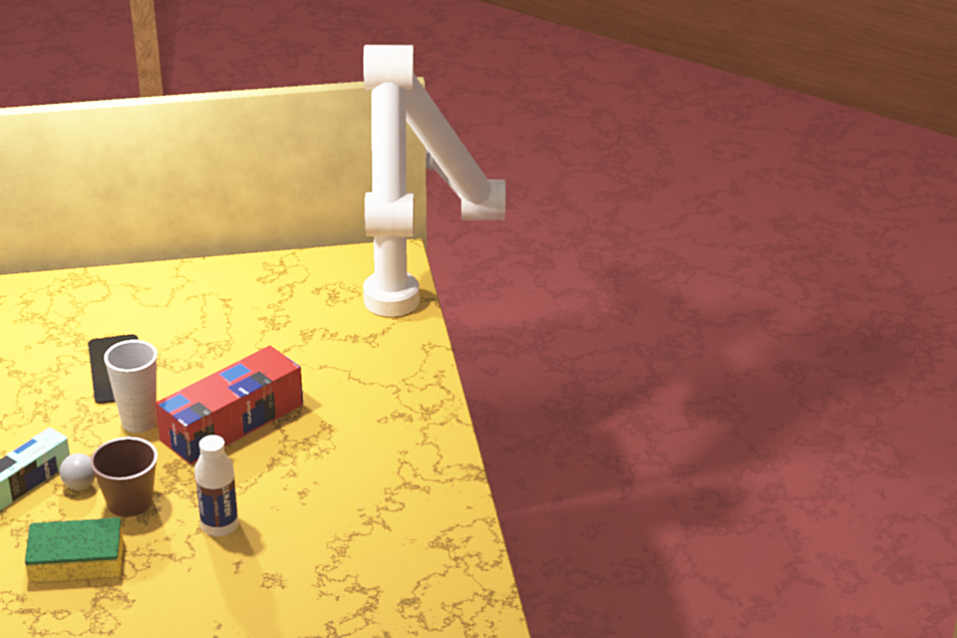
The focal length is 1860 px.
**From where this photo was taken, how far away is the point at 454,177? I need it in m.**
2.88

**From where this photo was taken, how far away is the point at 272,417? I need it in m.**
2.59

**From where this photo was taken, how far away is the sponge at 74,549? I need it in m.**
2.32

